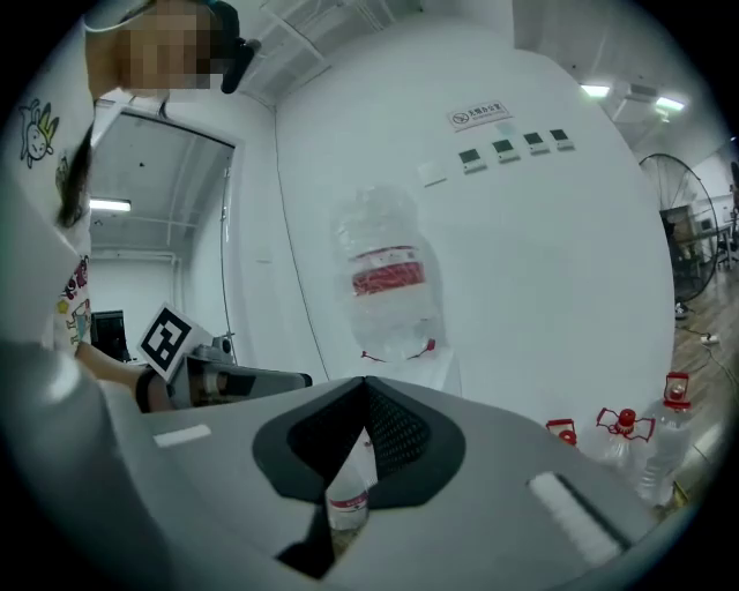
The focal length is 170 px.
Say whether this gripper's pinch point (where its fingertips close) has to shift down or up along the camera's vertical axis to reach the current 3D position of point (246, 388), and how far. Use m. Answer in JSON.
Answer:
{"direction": "down", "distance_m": 0.039}

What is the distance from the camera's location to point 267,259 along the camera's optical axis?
0.978m

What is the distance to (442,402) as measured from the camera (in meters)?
0.066

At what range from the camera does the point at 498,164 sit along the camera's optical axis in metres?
0.450

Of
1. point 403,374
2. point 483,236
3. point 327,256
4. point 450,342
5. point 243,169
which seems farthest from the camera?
point 243,169

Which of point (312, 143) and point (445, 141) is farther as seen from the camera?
point (312, 143)

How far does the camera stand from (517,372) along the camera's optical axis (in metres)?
0.450

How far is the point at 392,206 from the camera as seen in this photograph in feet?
1.288

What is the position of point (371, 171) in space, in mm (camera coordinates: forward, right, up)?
(678, 11, 525)

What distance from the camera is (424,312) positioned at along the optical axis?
1.414 ft

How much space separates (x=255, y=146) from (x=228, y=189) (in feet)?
1.639

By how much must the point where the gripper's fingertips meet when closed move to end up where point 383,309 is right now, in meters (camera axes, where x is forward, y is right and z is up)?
(0.301, 0.043, 0.009)

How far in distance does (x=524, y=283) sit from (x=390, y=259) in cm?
44.6

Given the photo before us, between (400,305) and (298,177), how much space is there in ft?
3.255

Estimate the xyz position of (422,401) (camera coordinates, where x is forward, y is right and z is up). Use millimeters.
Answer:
(69, 24, -49)

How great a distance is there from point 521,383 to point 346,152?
1.218 meters

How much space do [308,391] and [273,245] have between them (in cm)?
112.6

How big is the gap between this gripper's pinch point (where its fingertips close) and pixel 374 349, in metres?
0.382

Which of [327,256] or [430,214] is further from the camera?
[327,256]

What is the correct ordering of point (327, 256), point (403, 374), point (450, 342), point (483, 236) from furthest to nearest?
1. point (327, 256)
2. point (450, 342)
3. point (483, 236)
4. point (403, 374)

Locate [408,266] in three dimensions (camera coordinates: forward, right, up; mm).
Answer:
(424, 97, 62)

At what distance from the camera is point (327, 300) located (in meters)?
0.797

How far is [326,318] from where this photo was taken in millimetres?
803

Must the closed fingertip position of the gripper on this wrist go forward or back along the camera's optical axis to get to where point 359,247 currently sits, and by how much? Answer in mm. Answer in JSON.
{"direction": "forward", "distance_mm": 317}

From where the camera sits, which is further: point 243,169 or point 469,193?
point 243,169

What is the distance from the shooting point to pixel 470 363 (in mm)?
532

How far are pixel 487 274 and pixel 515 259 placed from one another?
4.12 inches
